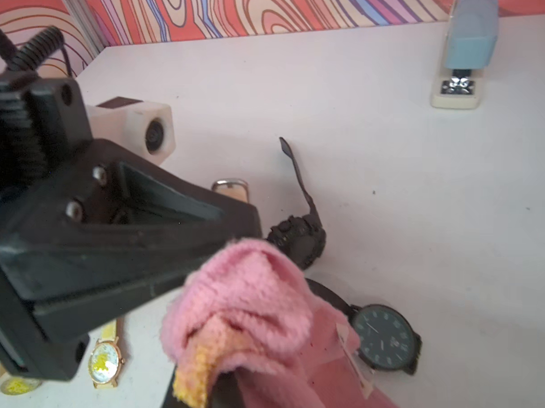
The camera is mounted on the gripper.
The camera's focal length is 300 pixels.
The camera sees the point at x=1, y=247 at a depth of 71 mm.
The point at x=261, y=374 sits 83 mm from the camera.
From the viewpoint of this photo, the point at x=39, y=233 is 77 mm away.
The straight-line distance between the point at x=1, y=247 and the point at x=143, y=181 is 55 mm.
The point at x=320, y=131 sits 370 mm from the camera.
